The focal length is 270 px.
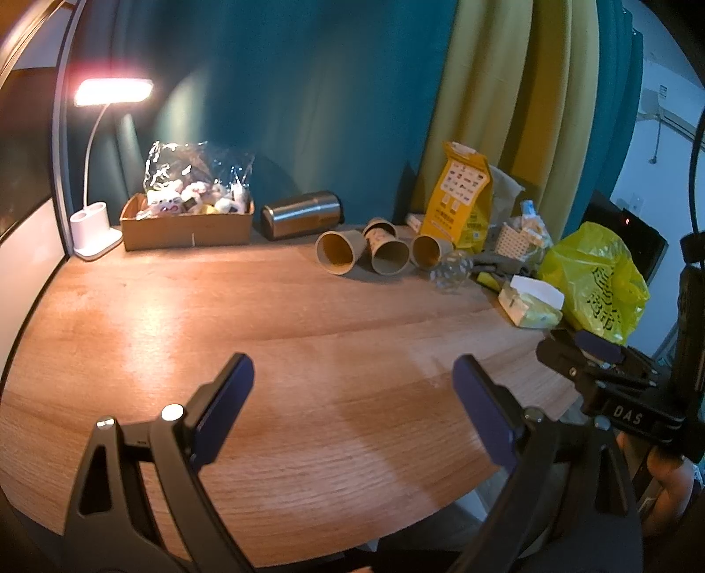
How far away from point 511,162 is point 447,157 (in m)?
0.291

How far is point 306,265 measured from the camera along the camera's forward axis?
18.47 inches

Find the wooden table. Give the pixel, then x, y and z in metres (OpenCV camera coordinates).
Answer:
(309, 335), at (-0.054, 0.064, 0.337)

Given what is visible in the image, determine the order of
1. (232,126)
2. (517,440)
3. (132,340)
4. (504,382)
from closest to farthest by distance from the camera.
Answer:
1. (517,440)
2. (132,340)
3. (504,382)
4. (232,126)

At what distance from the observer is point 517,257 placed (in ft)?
1.801

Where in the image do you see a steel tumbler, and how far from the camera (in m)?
[302,215], 0.511 m

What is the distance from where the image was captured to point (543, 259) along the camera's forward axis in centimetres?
54.8

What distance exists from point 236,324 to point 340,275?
20.5 centimetres

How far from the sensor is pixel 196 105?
0.362m

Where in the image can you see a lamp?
[95, 229]

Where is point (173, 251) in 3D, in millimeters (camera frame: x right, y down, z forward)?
(-322, -62, 409)

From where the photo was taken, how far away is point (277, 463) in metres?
0.196

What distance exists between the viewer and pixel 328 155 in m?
0.561

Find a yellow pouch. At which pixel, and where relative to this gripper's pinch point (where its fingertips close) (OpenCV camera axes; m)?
[463, 203], offset (0.245, -0.215, 0.411)

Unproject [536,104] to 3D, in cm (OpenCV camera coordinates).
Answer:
(53.9, -52.6, 51.4)

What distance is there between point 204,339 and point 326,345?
15.2 cm

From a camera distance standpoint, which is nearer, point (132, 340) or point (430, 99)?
point (132, 340)

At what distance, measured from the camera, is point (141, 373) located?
0.714 ft

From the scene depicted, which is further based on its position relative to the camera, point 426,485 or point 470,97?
point 470,97

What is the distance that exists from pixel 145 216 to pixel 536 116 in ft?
3.224

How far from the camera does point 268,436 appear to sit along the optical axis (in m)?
0.216
